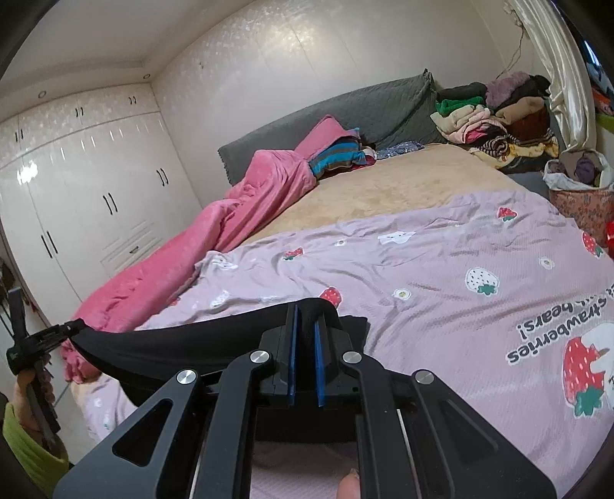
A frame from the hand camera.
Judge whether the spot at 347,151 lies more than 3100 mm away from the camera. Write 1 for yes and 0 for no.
0

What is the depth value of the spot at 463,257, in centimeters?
38.5

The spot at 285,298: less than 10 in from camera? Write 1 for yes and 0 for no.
0

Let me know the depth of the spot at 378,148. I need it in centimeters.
175.4

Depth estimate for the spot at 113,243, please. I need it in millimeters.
1738

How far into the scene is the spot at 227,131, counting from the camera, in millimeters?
2299

